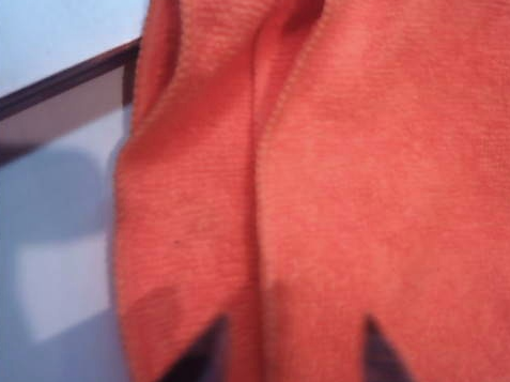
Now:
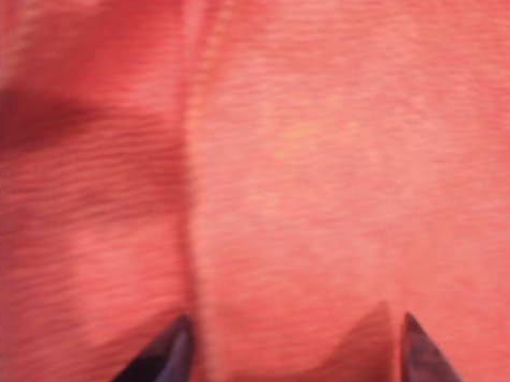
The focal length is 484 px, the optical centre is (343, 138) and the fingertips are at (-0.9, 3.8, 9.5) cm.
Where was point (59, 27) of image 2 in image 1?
[192, 83]
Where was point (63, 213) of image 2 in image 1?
[168, 210]
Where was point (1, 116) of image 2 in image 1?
[143, 138]
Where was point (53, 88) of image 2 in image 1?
[178, 122]
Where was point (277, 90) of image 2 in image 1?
[318, 131]
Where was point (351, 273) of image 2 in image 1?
[367, 267]
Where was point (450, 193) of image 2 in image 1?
[439, 214]
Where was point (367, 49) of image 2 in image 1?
[381, 106]
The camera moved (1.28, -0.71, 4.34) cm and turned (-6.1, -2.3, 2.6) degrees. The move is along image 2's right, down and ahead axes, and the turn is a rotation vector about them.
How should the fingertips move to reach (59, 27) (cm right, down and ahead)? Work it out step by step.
Same point in image 1: (192, 83)
Lens distortion: small
Without the rotation = (192, 83) rotated by (6.1, 2.3, -2.6) degrees = (207, 38)
Parallax in x = 207 - 59 = 148 px
Pixels from centre = 207 - 343 = -136 px
Depth = (focal length * move right - pixels from centre * move ahead) / parallax = (484 * 1.28 - (-136) * 4.34) / 148 = (619.52 - (-590.24)) / 148 = 1209.76 / 148 = 8.2 cm
Right of the camera = (x - centre x) * depth / focal length = (59 - 343) * 8.2 / 484 = -4.8 cm
Down from the camera = (y - centre y) * depth / focal length = (27 - 138) * 8.2 / 484 = -1.9 cm
Offset = (right, down, depth) - fingertips = (-4.8, -1.9, 8.2) - (-0.9, 3.8, 9.5) = (-3.9, -5.7, -1.3) cm
Would closing now pinch that exact spot? no
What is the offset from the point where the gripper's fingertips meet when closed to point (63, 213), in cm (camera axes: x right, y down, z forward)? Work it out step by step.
Same point in image 1: (168, 210)
Lens distortion: small
Without the rotation = (168, 210) rotated by (6.1, 2.3, -2.6) degrees = (194, 165)
Parallax in x = 194 - 63 = 131 px
Pixels from centre = 194 - 343 = -149 px
Depth = (focal length * move right - pixels from centre * move ahead) / parallax = (484 * 1.28 - (-149) * 4.34) / 131 = (619.52 - (-646.66)) / 131 = 1266.18 / 131 = 9.7 cm
Right of the camera = (x - centre x) * depth / focal length = (63 - 343) * 9.7 / 484 = -5.6 cm
Down from the camera = (y - centre y) * depth / focal length = (213 - 138) * 9.7 / 484 = 1.5 cm
Offset = (right, down, depth) - fingertips = (-5.6, 1.5, 9.7) - (-0.9, 3.8, 9.5) = (-4.7, -2.3, 0.2) cm
Would closing now pinch that exact spot? no
